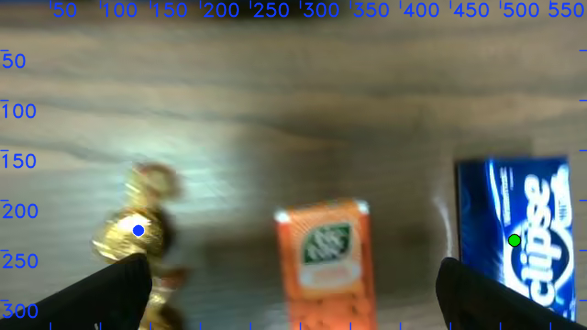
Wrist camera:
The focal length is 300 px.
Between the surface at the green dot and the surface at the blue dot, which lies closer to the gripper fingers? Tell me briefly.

I'd say the surface at the blue dot.

